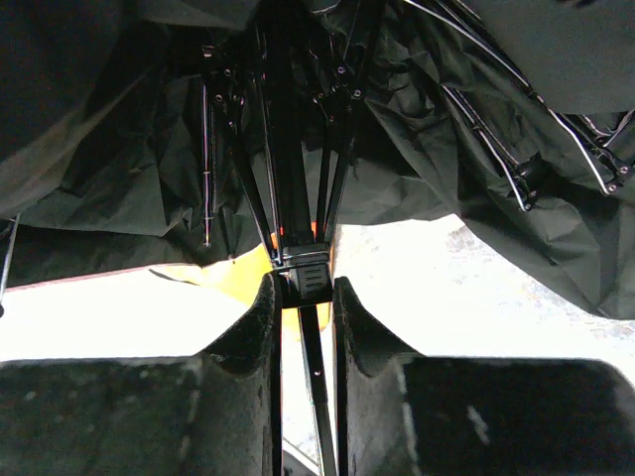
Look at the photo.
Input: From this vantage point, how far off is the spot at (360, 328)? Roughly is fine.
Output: 9 cm
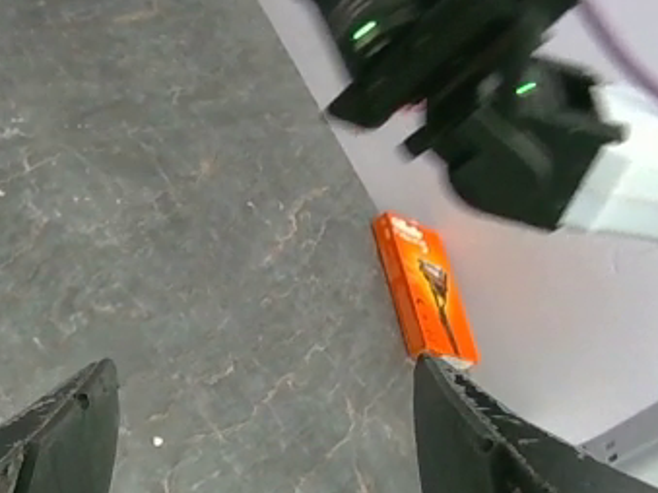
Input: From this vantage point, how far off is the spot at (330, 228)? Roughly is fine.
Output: 82 cm
